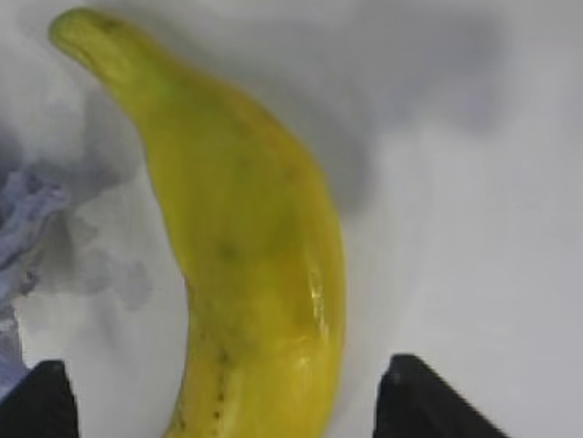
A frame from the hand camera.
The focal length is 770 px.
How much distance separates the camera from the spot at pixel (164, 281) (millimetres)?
185 mm
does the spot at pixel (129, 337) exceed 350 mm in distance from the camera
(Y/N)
N
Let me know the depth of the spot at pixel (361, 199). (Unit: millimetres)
177 mm
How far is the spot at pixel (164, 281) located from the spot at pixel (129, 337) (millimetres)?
18 mm
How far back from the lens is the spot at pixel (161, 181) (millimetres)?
156 mm
